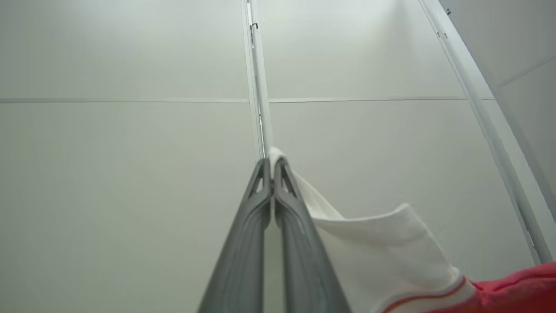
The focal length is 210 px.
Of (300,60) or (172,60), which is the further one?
(300,60)

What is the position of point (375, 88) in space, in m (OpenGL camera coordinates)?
(0.447, 0.281, -0.965)

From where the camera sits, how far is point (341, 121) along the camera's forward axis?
864 millimetres

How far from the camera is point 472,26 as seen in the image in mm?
1129

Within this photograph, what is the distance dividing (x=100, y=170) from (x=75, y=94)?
11.76 inches

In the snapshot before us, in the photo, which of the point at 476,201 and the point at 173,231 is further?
the point at 476,201

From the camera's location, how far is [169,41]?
2.765 feet

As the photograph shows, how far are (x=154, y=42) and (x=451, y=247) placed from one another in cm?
137.9

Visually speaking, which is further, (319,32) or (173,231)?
(319,32)

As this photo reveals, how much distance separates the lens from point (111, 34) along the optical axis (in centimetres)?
80.2

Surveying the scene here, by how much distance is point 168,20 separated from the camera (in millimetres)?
877

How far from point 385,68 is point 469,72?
0.520 metres

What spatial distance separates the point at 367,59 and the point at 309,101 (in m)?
0.410

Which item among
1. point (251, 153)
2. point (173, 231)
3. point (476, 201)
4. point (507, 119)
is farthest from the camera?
point (507, 119)

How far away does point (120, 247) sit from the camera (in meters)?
0.574

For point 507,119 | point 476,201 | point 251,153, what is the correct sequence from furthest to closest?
point 507,119 > point 476,201 > point 251,153

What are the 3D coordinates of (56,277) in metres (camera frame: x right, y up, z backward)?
(-0.587, -0.339, -0.520)

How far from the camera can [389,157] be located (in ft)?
2.776

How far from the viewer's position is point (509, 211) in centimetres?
86.1

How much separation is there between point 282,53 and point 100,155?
781mm

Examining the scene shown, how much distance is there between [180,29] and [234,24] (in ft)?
0.764

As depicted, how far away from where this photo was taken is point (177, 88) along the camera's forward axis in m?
0.779

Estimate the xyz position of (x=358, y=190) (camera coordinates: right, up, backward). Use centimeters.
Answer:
(29.4, -14.9, -77.4)
